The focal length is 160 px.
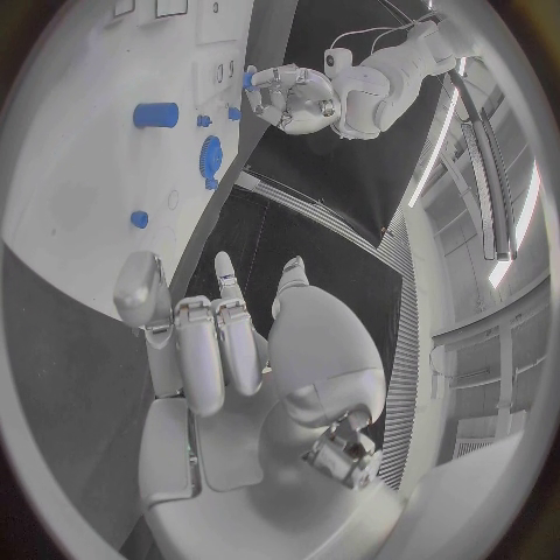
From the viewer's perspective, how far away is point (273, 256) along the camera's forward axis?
82.9 cm

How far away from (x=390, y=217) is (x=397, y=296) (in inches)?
19.88

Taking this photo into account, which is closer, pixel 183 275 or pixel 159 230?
pixel 159 230

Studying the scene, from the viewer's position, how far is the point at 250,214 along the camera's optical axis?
0.855 metres

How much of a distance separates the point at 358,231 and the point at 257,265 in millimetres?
854

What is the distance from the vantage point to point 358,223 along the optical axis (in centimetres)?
108.8

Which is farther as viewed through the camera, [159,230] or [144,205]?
[159,230]

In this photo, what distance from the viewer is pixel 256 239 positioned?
83.2 cm

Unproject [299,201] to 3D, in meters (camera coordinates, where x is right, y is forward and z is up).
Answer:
(0.181, 1.073, 0.450)

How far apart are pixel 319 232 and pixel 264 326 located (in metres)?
0.535

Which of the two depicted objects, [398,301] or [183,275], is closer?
[183,275]

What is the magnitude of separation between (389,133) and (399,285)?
2.857 ft

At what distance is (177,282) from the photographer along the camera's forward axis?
285 millimetres

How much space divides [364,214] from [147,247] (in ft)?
4.181

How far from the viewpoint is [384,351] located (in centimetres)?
84.0

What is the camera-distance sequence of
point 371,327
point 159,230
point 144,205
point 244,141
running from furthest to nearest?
point 371,327 → point 244,141 → point 159,230 → point 144,205

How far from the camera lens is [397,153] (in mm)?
765

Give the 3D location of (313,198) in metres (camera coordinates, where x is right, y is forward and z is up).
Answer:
(0.277, 1.044, 0.457)

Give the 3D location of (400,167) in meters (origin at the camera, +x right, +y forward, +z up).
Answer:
(0.914, 0.810, 0.648)

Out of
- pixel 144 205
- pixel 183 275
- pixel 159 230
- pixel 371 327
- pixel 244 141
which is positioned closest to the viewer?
pixel 144 205

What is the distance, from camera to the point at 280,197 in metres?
1.044

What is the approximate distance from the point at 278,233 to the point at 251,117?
0.525 metres

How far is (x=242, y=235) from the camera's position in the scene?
826 millimetres
